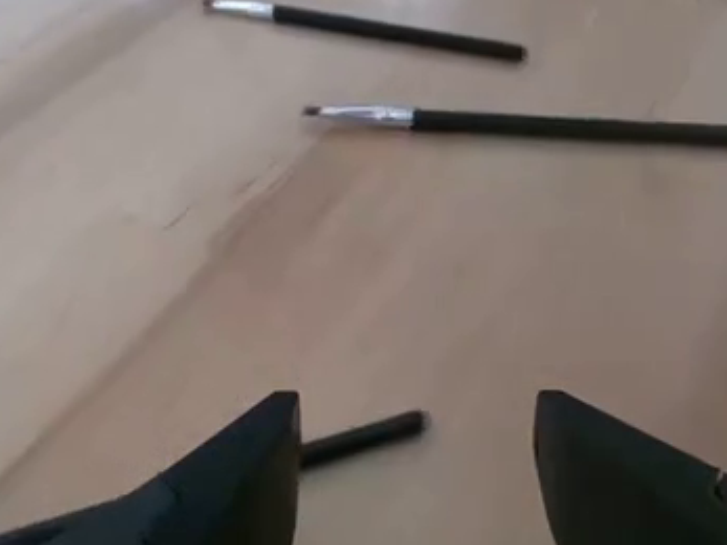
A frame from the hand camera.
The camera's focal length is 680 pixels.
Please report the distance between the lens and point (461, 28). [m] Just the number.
0.259
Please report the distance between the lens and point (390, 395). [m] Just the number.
0.154
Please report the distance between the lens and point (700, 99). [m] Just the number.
0.213
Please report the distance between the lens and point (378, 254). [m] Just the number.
0.184
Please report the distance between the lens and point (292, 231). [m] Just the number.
0.194
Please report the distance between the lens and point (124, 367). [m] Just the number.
0.168
